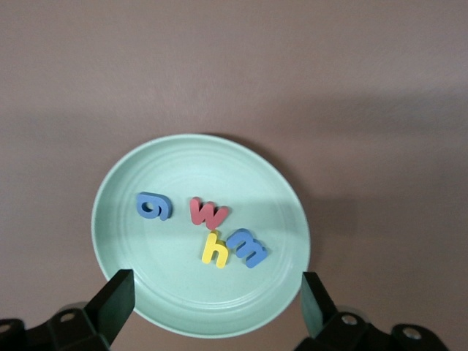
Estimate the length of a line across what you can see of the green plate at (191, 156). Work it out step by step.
Real size ≈ 19.7 cm
Edge pixels: (129, 152), (273, 318)
Size in the image = √((273 − 129)² + (318 − 152)²) = 220 px
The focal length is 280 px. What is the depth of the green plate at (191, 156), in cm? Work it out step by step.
Depth = focal length × real size ÷ size in the image = 280 × 19.7 ÷ 220 = 25.1 cm
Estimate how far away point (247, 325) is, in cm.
27.0
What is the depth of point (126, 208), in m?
0.274
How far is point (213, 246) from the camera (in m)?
0.268
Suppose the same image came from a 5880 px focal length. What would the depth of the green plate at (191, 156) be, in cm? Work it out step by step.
Depth = focal length × real size ÷ size in the image = 5880 × 19.7 ÷ 220 = 526.5 cm
